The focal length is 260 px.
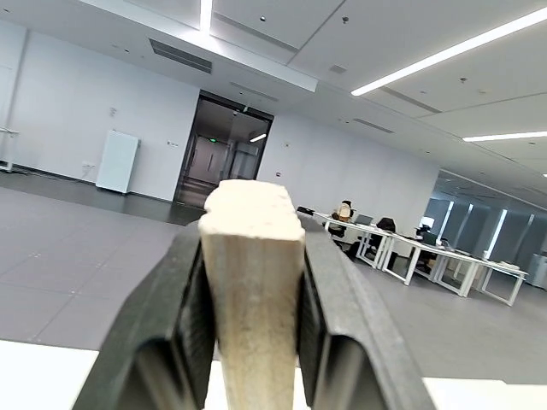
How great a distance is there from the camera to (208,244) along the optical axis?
61mm

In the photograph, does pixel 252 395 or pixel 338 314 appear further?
pixel 252 395

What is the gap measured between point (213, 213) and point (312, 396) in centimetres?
5.1

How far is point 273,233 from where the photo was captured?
0.197ft

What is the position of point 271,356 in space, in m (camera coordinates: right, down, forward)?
(0.000, 0.039, 0.071)

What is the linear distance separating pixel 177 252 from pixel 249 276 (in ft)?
0.07

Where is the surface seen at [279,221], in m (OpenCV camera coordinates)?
(0.002, 0.002, 0.065)

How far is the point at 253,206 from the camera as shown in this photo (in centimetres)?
7.0

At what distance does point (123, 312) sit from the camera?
0.06 m

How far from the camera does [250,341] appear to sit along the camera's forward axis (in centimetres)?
6.9

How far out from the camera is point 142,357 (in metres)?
0.05

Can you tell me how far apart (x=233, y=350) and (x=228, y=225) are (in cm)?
3.6

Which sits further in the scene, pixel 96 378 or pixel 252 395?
pixel 252 395

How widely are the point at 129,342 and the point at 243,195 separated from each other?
45 millimetres

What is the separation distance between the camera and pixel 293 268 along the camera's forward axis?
62 millimetres

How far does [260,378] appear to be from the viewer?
75 mm

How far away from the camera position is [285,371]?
0.244 feet

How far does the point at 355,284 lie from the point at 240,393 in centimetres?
5.0

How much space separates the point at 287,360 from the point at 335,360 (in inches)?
0.79

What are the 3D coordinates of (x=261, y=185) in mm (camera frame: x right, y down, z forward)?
(-3, -10, 87)
